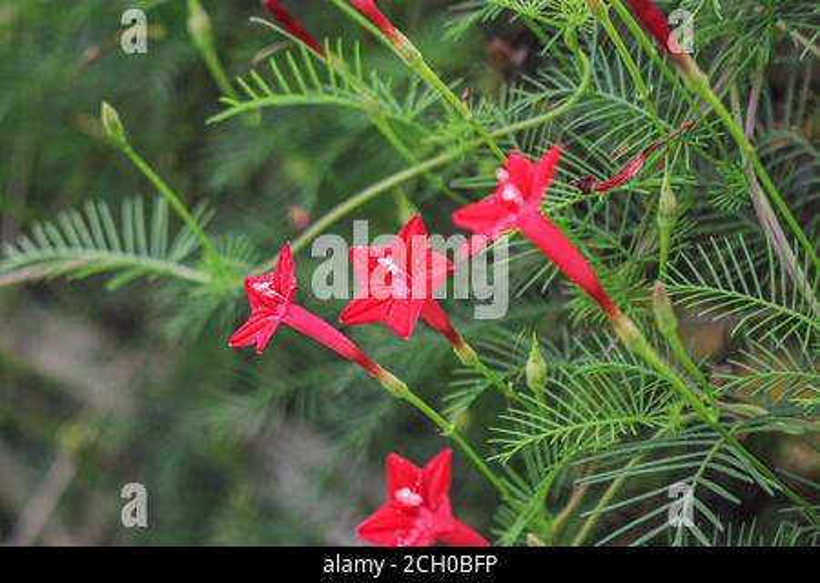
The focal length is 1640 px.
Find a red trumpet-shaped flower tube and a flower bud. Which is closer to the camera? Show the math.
Red trumpet-shaped flower tube: pixel (529, 221), depth ≈ 26.7 cm
Flower bud: pixel (536, 368), depth ≈ 30.0 cm
Comparison: 26.7 < 30.0
Closer to the camera: red trumpet-shaped flower tube
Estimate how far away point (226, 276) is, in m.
0.379
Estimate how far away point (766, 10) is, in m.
0.324
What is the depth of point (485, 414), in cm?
41.7
